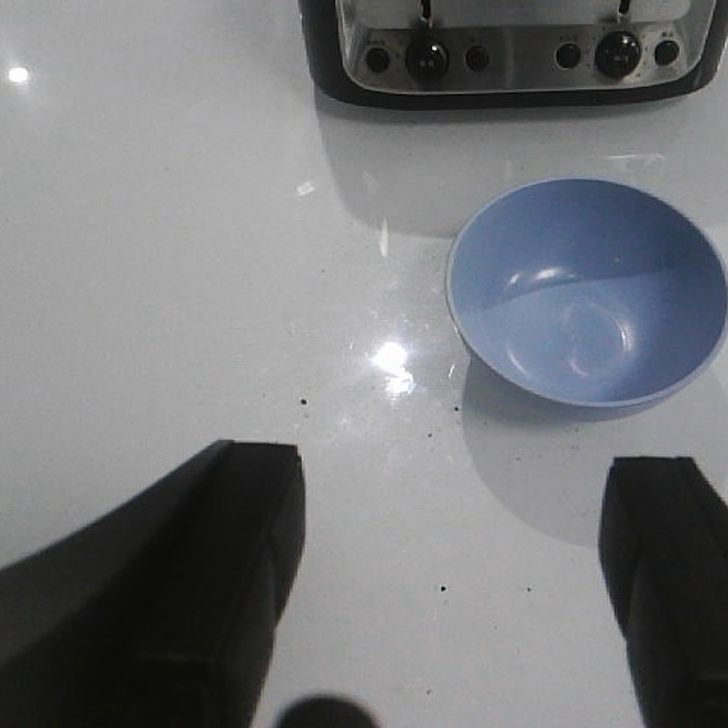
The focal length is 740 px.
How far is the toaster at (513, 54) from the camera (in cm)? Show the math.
True size ≈ 25.1 cm
Endpoints: (308, 54), (721, 54)
Size in pixels = 721 − 308 = 413 px
Depth = focal length × true size ÷ size in pixels = 740 × 25.1 ÷ 413 = 45.0 cm
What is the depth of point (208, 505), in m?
0.098
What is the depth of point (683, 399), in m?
0.380
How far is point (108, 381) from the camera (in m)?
0.383
